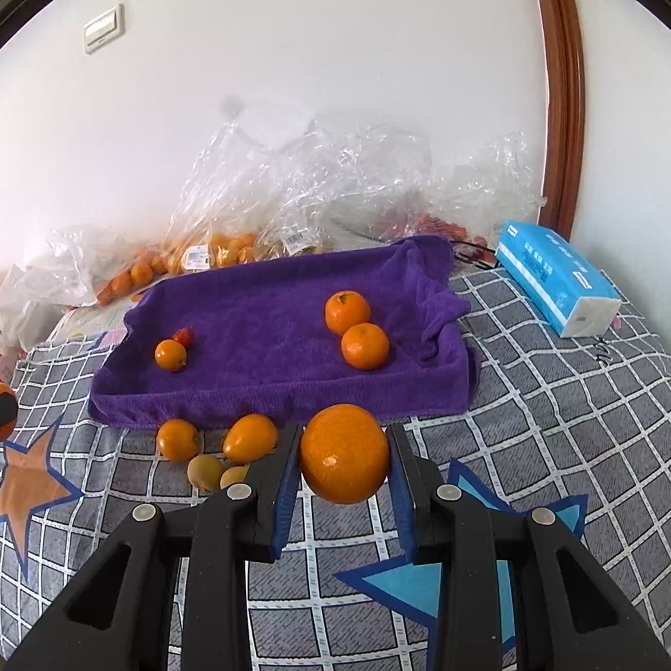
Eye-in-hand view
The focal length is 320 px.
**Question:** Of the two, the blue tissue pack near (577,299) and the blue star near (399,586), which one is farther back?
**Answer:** blue tissue pack

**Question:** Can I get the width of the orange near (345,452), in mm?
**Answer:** 30

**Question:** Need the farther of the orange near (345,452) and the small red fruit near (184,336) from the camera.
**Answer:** small red fruit

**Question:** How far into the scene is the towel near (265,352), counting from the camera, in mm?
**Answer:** 296

